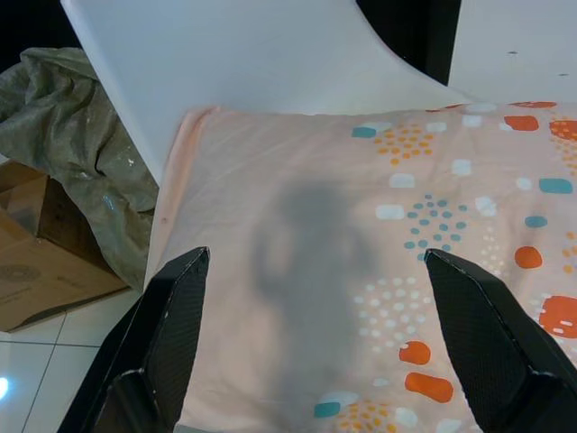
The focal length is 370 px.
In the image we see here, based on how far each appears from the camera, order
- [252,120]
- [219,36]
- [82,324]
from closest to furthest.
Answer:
[252,120], [219,36], [82,324]

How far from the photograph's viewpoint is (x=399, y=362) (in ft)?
1.009

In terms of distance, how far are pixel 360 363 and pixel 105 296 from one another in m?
0.936

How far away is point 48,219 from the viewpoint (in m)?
0.800

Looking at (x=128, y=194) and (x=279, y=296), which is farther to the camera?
(x=128, y=194)

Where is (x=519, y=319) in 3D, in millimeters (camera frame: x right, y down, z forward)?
(47, 22, 75)

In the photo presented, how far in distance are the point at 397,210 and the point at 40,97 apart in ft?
1.804

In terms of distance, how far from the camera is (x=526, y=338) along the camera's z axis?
0.232 ft

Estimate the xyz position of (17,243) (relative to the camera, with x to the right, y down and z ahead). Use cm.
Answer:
(-56.2, 6.2, 76.8)

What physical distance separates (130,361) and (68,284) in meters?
1.017

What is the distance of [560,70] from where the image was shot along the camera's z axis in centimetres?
52.3

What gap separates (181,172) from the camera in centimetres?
50.4

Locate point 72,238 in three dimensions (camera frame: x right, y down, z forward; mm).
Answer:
(-493, 58, 844)

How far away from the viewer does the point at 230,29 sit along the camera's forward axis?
501 millimetres

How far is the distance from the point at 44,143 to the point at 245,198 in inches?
15.47

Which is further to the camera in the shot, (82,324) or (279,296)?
(82,324)

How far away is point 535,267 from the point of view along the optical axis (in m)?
0.289

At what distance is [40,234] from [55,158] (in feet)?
0.884

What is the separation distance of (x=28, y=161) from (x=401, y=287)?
59.1cm

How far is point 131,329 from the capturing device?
7.2 centimetres

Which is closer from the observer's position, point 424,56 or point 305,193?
point 305,193

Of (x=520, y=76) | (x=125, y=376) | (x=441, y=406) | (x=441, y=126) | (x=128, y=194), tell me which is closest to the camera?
(x=125, y=376)

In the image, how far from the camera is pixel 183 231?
0.408 meters
